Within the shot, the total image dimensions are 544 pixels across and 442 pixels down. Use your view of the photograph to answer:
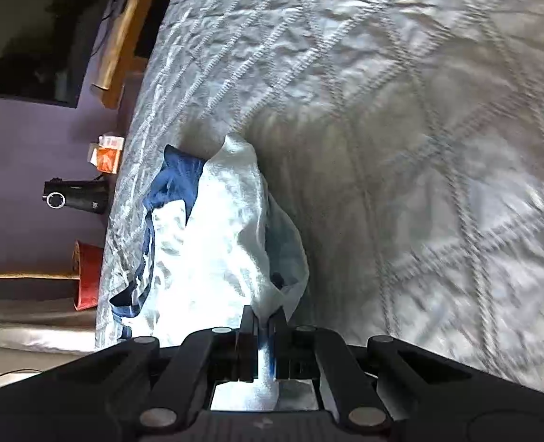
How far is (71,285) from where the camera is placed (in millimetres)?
1351

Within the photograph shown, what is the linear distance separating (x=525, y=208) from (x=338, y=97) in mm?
126

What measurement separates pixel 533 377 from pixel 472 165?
9.3 centimetres

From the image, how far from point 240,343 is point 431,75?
0.149 meters

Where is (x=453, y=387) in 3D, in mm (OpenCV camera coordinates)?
(38, 34, 60)

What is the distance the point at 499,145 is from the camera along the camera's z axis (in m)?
0.125

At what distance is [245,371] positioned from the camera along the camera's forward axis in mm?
95

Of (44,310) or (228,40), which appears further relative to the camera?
(44,310)

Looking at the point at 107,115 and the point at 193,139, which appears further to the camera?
the point at 107,115

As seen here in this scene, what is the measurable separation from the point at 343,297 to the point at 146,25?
106.2cm

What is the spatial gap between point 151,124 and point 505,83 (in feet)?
1.478

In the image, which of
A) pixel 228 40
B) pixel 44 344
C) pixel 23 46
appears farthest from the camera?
pixel 44 344

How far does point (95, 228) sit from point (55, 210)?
7.98 inches

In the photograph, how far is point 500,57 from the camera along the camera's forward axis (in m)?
0.122

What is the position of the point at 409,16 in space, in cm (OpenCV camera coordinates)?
(7.6, -11.2, 16.1)

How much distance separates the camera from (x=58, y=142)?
1228mm

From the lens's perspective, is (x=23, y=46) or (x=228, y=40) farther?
(x=23, y=46)

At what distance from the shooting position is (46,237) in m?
1.313

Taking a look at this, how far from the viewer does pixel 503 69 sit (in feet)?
0.398

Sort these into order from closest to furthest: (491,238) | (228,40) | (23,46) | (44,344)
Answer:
(491,238), (228,40), (23,46), (44,344)

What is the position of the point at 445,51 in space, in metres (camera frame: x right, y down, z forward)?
(0.086, -0.084, 0.145)

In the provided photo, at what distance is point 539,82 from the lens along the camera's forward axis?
0.354 ft

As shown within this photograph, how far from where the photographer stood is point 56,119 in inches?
46.94
